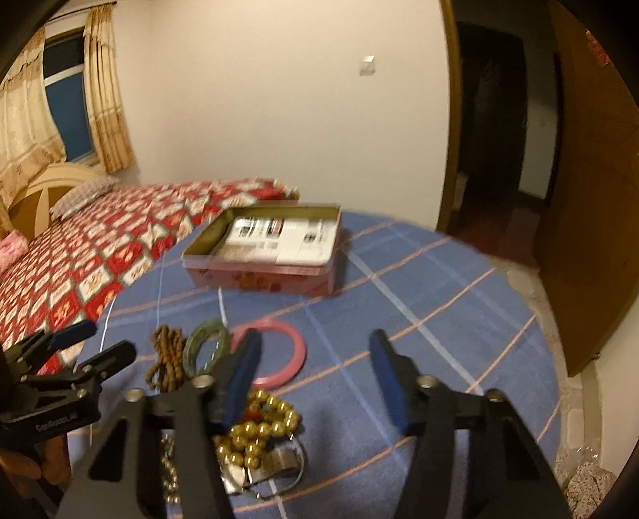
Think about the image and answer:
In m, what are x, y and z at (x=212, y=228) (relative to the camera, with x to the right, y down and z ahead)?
(-0.158, -0.069, 0.360)

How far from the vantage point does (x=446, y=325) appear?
0.735ft

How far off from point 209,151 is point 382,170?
1.403 metres

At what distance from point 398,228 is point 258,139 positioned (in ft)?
4.903

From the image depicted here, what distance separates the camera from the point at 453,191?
1166mm

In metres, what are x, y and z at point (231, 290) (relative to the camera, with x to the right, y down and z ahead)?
(-0.104, 0.023, 0.303)

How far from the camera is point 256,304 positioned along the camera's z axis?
28.0 cm

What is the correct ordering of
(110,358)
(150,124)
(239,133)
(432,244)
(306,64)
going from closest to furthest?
(110,358) → (432,244) → (306,64) → (239,133) → (150,124)

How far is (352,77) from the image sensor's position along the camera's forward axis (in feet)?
3.293

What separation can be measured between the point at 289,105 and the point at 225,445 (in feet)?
5.272

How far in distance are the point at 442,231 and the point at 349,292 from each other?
132.8cm

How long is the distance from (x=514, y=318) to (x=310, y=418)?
0.788 feet

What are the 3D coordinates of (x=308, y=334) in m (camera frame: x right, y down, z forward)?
(-0.004, 0.062, 0.241)

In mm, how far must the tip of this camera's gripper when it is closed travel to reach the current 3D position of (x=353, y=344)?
109

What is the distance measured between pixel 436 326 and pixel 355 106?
1.317 metres

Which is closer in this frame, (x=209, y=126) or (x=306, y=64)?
(x=306, y=64)

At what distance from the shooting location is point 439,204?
4.089 feet

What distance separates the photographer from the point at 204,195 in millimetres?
615

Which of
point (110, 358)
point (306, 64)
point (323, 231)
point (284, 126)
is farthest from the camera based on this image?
point (284, 126)

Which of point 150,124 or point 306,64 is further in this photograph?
point 150,124

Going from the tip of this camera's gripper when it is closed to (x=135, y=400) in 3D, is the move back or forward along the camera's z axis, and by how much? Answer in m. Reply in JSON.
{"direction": "back", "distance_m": 0.068}

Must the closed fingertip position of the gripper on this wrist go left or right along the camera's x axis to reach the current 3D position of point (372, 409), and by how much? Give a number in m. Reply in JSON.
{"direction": "right", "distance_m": 0.047}

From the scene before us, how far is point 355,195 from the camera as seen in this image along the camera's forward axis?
4.809 ft

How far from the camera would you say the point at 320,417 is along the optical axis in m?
0.170

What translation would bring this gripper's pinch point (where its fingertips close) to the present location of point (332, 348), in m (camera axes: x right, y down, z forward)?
(0.018, 0.036, 0.096)

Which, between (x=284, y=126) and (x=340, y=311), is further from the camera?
(x=284, y=126)

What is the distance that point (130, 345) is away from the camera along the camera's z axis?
0.134m
